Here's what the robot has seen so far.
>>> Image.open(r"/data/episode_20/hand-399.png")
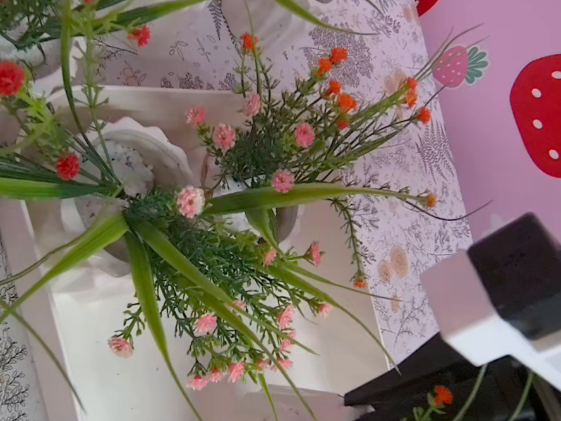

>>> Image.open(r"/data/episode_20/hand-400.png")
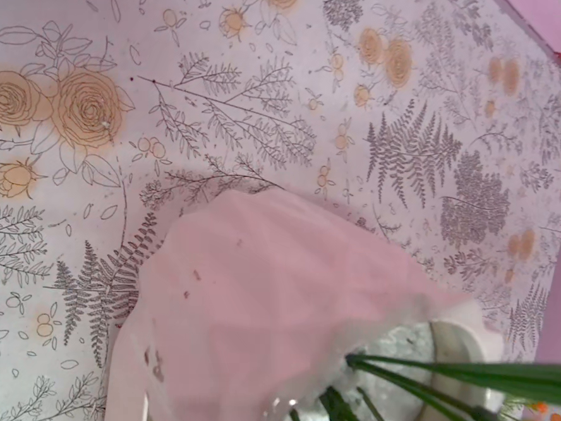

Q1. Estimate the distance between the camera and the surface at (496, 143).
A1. ~53.4 centimetres

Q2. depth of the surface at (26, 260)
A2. ~22.4 centimetres

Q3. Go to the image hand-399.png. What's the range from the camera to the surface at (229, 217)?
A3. ~20.0 centimetres

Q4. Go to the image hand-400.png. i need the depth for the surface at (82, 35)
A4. ~23.4 centimetres

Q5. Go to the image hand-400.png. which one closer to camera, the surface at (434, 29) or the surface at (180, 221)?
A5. the surface at (180, 221)

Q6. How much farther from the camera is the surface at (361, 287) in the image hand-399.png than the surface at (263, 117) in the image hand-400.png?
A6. 6.0 centimetres

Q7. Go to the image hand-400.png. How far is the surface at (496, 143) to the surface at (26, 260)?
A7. ~51.0 centimetres

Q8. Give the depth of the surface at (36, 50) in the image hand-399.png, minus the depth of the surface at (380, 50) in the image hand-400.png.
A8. -19.6 centimetres

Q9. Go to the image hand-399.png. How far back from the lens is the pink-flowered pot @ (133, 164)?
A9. ~25.4 centimetres

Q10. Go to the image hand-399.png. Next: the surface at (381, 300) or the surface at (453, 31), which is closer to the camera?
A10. the surface at (381, 300)

